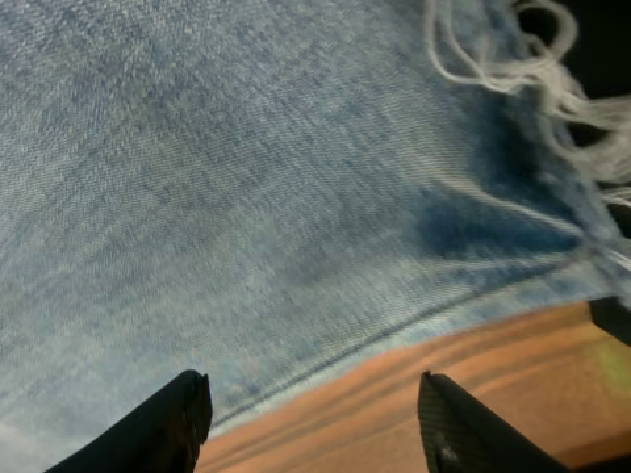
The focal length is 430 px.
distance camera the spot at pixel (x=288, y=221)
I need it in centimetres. 10.0 centimetres
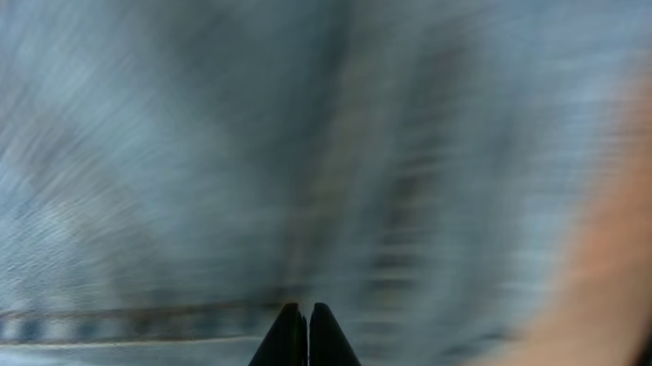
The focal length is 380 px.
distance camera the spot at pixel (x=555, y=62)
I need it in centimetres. 19.4 centimetres
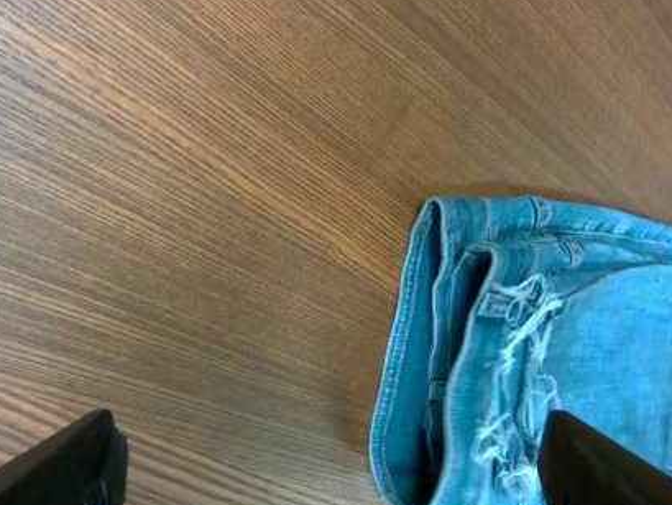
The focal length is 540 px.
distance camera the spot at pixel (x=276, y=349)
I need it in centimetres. 28.1 centimetres
